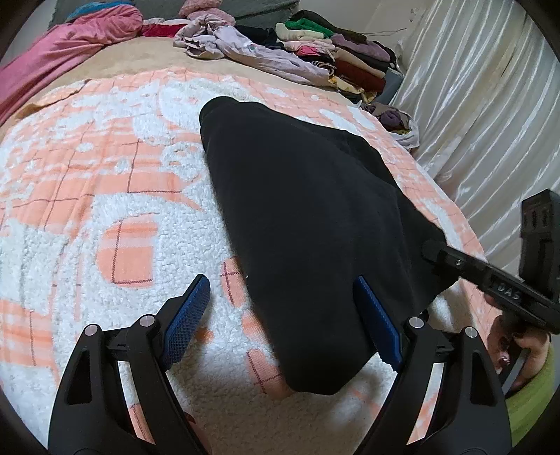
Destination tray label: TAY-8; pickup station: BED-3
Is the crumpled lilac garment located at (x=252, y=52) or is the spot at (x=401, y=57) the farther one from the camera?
spot at (x=401, y=57)
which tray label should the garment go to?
The garment should go to tray TAY-8.
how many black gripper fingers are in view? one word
Two
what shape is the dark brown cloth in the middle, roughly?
Long, rounded, draped hump
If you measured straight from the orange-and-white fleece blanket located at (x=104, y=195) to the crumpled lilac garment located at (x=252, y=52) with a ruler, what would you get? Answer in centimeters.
76.1
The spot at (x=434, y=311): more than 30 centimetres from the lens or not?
no
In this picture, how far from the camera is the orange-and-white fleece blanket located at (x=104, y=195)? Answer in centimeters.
13.1
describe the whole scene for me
A black gripper is at a dark brown cloth lying on a bed with a patterned fleece blanket. Piles of folded and crumpled clothes sit at the far side, next to a pale curtain. A person's hand in a green sleeve is at the right edge.
